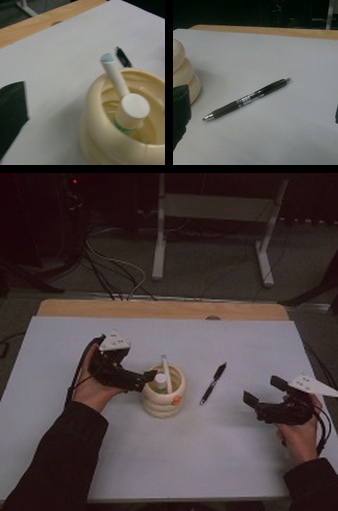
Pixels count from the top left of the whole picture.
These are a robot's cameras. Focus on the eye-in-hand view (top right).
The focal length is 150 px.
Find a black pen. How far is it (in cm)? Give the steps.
Pixel: (249, 98)
Opposite edges: (202, 120), (291, 78)
Apparent span = sqrt((291 - 202)^2 + (120 - 78)^2) = 98 px
Real span ≈ 15.1 cm
Depth = focal length * real span / apparent span = 150 * 15.1 / 98 = 23.1 cm
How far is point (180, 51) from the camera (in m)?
0.214
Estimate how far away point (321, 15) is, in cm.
165.0
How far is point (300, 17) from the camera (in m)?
1.771
